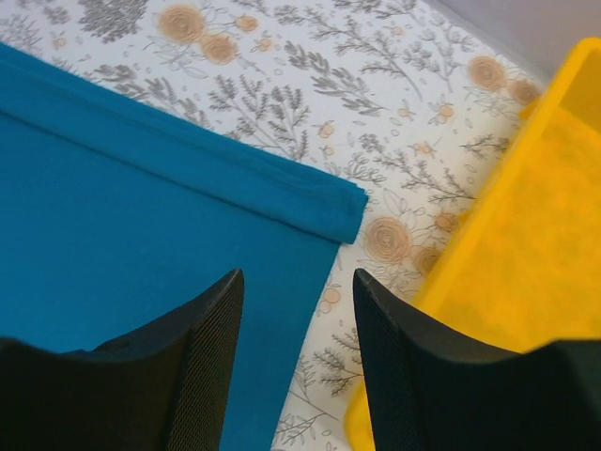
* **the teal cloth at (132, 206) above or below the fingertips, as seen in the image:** above
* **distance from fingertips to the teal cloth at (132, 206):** 0.185 metres
